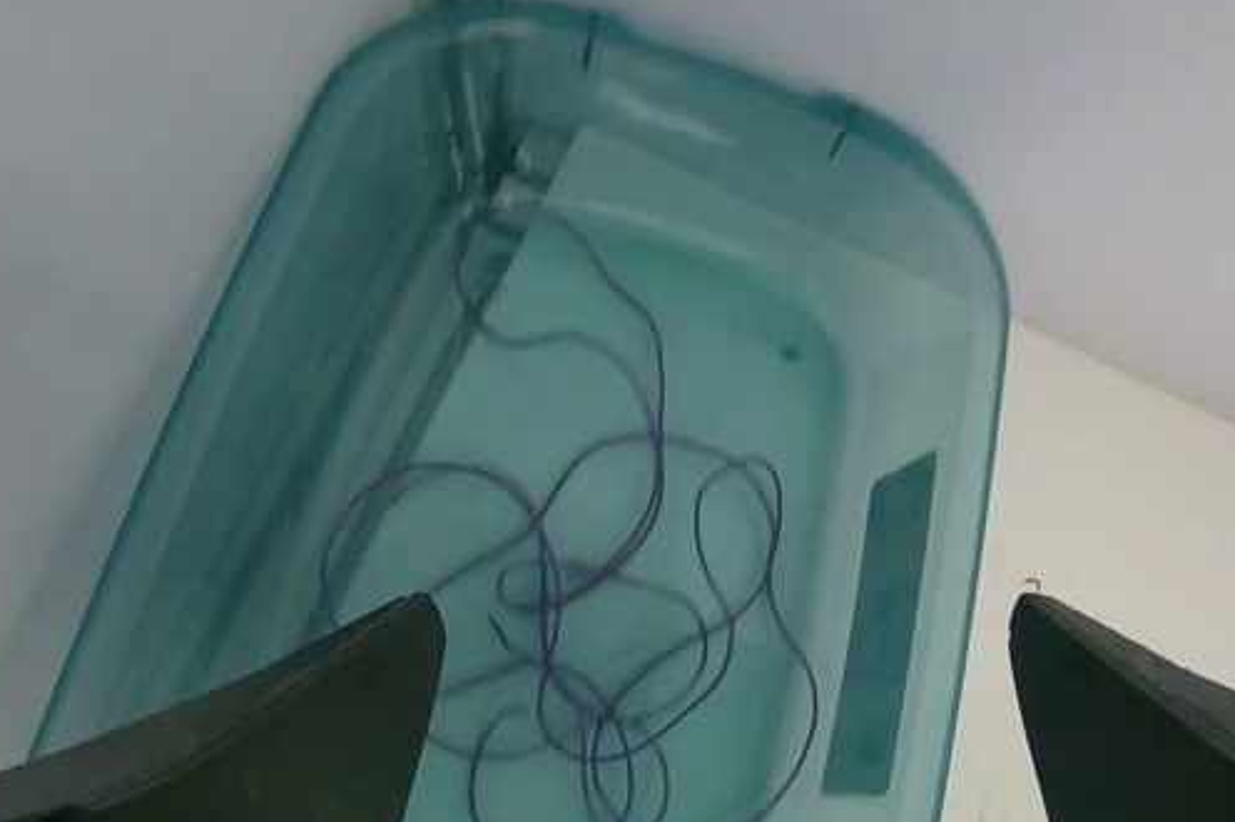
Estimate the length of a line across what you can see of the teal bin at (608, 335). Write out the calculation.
Actual span: about 25.8 cm
Edges: (160, 438), (953, 722)
Apparent span = sqrt((953 - 160)^2 + (722 - 438)^2) = 842 px
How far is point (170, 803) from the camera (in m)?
0.082
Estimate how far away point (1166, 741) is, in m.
0.097
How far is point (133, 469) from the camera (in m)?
0.295
